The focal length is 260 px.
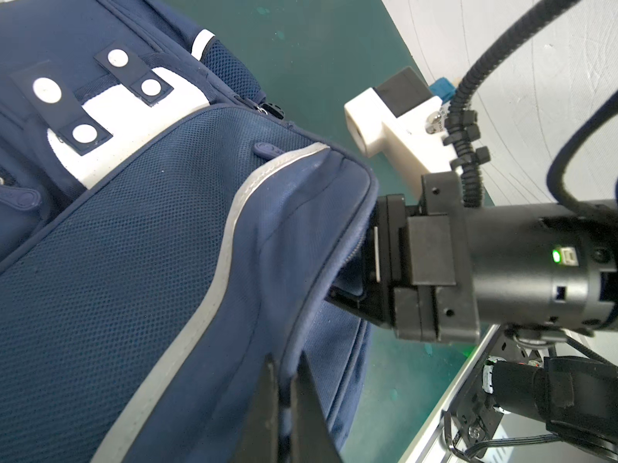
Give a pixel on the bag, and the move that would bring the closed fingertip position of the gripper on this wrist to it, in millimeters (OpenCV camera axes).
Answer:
(114,261), offset (-99, -33, 42)

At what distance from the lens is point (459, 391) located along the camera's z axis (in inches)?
15.75

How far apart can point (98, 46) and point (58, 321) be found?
192 millimetres

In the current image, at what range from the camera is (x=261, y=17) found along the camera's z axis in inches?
14.27

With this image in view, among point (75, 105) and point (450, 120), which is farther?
point (75, 105)

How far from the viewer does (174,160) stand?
0.541 ft

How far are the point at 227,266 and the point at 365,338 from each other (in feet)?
0.324

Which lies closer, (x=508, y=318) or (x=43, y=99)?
(x=508, y=318)

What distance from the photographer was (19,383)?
0.112m

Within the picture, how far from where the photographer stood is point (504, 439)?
404mm

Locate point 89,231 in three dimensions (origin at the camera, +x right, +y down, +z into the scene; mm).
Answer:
(-129, 0, 138)

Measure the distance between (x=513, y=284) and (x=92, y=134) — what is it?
259mm

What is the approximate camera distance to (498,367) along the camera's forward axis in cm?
41.3

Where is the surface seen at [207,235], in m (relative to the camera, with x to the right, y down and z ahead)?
(-0.063, 0.002, 0.153)

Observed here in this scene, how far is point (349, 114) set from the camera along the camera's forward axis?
16.5cm

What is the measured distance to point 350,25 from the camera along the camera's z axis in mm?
467

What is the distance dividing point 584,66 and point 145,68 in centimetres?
59.7

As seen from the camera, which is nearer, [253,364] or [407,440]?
[253,364]
